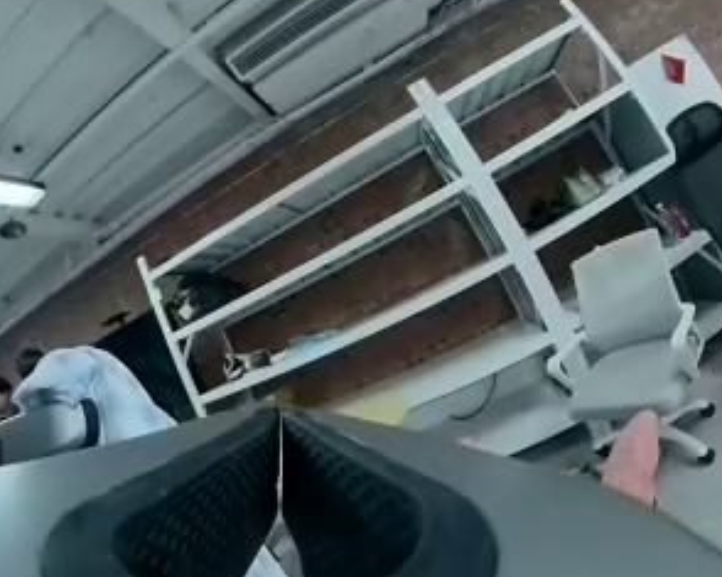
From where this photo was taken, how far away is the point at 212,11, in meters?
It's roughly 1.64 meters from the lens.
What's the camera depth reading for the point at 160,214, in meters?
I'd estimate 2.92 meters.
For this image, determine the depth of the point at 308,45. (Unit: meters)
1.99 meters.
Is it the point at 512,106 or the point at 239,347 that's closer to the camera?
The nearer one is the point at 512,106.
Can you measure the point at 160,214 to the point at 512,106, in meters?
roughly 2.97 meters
Between the point at 212,11 and the point at 455,396, how far is it, in meters?
About 2.88 meters.
In this photo, does the point at 455,396 lie less than 1.4 meters from the point the shot was taken from? True or false?
false
Give the depth of the point at 178,111 relative to the camera. (Unit: meters)
The point at 178,111 sits about 2.31 meters away.
